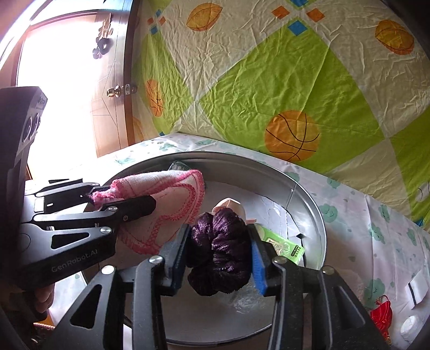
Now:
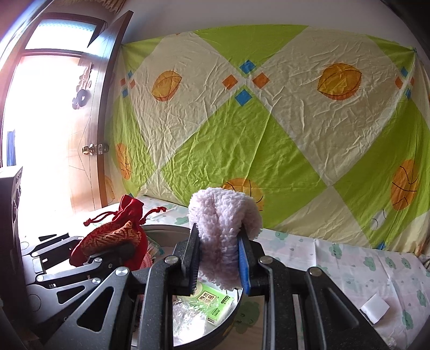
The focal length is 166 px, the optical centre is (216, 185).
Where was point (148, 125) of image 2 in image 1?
[184, 56]
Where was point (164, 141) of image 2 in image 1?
[203, 70]
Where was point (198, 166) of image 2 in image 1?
[246, 95]
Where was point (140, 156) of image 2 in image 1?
[175, 89]
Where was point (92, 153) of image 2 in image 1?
[118, 95]
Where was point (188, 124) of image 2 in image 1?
[233, 51]
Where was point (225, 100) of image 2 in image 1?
[277, 28]
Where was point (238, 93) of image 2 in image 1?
[291, 23]
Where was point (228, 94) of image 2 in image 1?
[280, 23]
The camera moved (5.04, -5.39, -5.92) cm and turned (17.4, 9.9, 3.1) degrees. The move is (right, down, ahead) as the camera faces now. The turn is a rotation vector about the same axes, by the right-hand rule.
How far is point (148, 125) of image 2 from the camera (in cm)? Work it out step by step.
Match in image 1: (184, 56)
Lens distortion: too large to triangulate
Depth by eye ≈ 56.5 cm
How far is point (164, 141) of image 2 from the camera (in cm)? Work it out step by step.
Match in image 1: (203, 70)
Lens distortion: too large to triangulate
Depth by eye ≈ 54.7 cm
